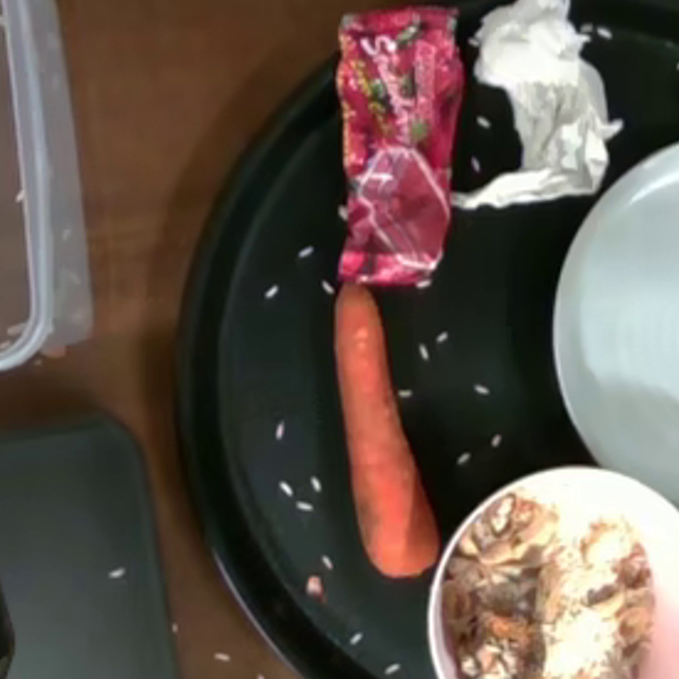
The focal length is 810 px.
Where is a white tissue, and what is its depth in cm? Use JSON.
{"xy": [539, 90], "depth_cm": 36.1}
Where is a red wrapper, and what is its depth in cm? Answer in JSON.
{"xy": [398, 146], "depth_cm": 36.1}
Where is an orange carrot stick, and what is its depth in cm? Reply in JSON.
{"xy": [383, 428], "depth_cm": 34.3}
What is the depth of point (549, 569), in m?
0.34
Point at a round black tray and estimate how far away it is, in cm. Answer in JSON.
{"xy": [243, 369], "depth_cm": 36.0}
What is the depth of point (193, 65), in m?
0.37
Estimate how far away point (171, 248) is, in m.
0.36
